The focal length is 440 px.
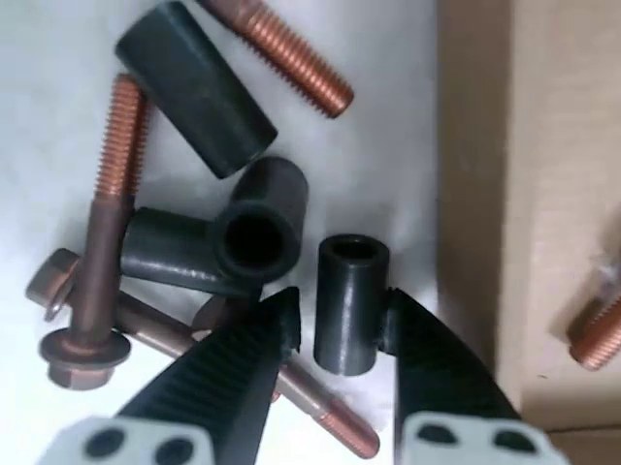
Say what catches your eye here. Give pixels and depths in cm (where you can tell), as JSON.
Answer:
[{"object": "black sleeve", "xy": [352, 290], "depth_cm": 10.6}, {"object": "white counter", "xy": [58, 39], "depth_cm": 9.5}, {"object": "cardboard box", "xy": [543, 174]}]

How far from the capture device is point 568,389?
5.40 inches

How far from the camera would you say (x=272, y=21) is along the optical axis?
0.287ft

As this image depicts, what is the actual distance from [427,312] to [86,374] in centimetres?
8.1

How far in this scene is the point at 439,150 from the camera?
0.350 feet

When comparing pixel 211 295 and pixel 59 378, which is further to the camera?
pixel 211 295

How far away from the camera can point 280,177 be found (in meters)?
0.094

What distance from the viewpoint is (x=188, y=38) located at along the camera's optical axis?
83 mm

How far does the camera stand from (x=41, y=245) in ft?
0.376

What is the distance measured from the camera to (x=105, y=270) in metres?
0.097

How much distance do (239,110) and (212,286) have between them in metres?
0.040

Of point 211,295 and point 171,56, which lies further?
point 211,295

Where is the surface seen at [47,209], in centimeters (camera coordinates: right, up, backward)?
(-6.9, 0.6, -11.0)

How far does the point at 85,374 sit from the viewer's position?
0.100m

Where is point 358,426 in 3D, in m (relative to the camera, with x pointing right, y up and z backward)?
(0.011, -0.059, -0.133)

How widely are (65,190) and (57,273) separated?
2.2cm

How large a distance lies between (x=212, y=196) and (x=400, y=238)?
5.0cm
